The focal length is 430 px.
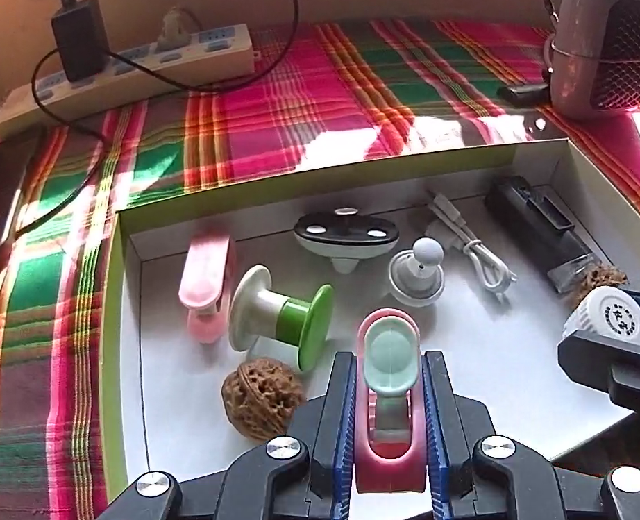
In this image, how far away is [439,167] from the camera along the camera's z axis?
0.203 meters

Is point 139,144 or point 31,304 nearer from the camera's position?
point 31,304

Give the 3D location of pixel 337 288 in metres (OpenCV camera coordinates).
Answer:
(0.008, 0.013, 0.190)

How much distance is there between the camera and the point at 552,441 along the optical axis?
0.137 meters

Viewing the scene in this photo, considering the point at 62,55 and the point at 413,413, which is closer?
the point at 413,413

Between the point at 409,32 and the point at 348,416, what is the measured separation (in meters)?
0.433

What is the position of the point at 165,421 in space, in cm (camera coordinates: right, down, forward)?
(-6.2, 6.2, 15.1)

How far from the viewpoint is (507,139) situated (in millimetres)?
265

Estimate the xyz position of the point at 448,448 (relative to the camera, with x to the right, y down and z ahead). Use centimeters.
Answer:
(2.4, 3.8, 7.6)

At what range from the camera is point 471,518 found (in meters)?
0.062

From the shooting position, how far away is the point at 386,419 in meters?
0.099

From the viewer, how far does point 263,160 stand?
25.3 cm

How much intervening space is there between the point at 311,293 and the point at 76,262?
133mm

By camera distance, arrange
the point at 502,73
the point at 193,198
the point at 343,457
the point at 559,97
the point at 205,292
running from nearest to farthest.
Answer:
the point at 343,457, the point at 205,292, the point at 193,198, the point at 559,97, the point at 502,73

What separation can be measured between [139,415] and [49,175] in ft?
0.697

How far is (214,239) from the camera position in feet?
0.598

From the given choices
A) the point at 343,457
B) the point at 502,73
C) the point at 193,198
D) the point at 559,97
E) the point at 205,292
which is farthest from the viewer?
the point at 502,73

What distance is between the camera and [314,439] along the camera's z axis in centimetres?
8.5

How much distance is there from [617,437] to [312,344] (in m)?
0.131

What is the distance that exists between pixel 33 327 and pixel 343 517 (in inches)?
7.38

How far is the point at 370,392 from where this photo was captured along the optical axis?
10.4 cm

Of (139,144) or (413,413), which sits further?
(139,144)
